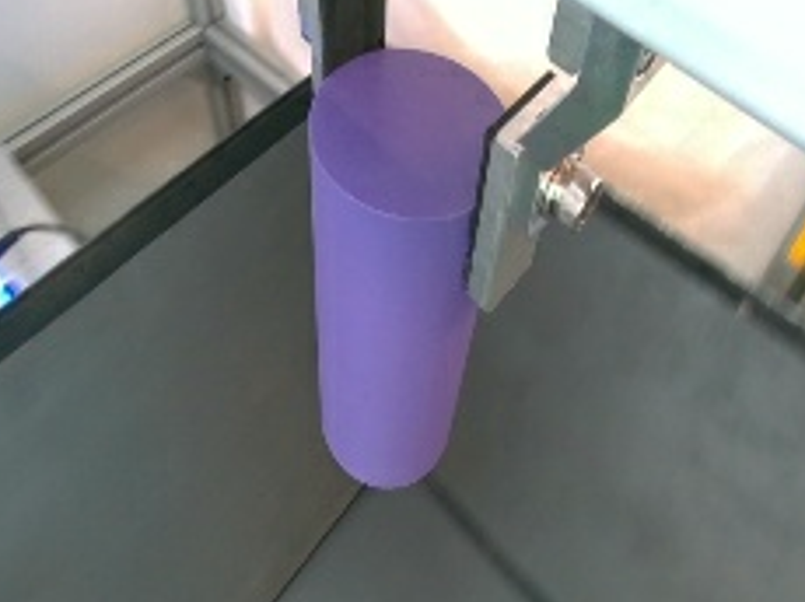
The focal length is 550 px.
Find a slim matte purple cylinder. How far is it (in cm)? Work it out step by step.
Pixel: (397, 134)
Opposite edges: (318, 259), (464, 276)
Span in pixels = sqrt((464 - 318)^2 + (276 - 259)^2) = 147 px
Real span ≈ 4.0 cm
Depth = focal length * real span / span in pixels = 550 * 4.0 / 147 = 15.0 cm
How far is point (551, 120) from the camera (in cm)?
10.6
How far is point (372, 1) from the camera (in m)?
0.151
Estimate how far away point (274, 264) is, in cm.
40.3
